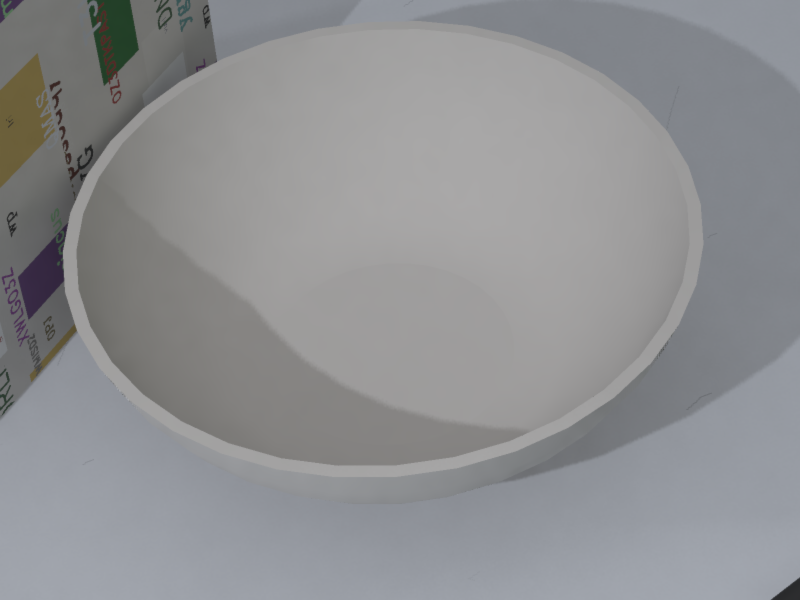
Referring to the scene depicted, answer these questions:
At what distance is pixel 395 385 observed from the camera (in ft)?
1.793

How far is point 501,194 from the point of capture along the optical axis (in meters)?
0.574

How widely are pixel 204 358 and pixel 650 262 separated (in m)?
0.106

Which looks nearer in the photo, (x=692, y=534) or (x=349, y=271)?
(x=692, y=534)

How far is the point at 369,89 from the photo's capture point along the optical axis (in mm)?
577

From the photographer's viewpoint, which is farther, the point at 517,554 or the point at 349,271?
the point at 349,271

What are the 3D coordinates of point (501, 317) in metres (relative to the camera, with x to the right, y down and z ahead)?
(0.024, 0.004, 0.559)

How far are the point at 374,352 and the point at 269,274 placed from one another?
36 mm

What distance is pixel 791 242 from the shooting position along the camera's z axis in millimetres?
576

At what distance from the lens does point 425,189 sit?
58.0cm

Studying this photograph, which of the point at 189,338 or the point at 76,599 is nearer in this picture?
the point at 76,599

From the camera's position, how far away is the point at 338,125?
1.900 ft

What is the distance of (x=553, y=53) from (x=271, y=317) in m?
0.092

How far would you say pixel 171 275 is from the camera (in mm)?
556

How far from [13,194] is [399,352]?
0.098 m

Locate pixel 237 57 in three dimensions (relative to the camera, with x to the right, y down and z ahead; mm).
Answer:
(-39, -58, 567)

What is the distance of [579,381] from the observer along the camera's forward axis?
0.535 m

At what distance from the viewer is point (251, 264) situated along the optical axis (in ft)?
1.871

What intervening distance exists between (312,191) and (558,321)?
0.071 metres

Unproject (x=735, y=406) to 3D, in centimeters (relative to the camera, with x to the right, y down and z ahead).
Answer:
(7.7, 2.5, 54.2)

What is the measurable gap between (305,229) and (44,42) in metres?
0.092
